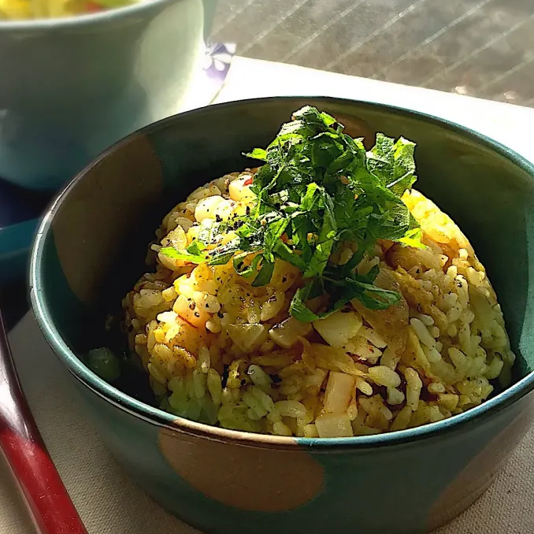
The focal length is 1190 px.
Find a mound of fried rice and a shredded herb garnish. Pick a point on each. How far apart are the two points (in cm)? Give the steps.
Mound of fried rice: at (330, 355), depth ≈ 28.9 cm
Shredded herb garnish: at (318, 212), depth ≈ 29.4 cm
Offset in the image plane ≈ 3.5 cm
Depth offset = 29.4 − 28.9 = 0.5 cm
Distance = √(offset in the image plane² + depth offset²) = √(3.5² + 0.5²) = 3.5 cm
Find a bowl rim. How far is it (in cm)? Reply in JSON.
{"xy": [49, 22], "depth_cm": 33.6}
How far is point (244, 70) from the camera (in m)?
0.477
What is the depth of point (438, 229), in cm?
31.8
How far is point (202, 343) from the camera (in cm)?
29.9
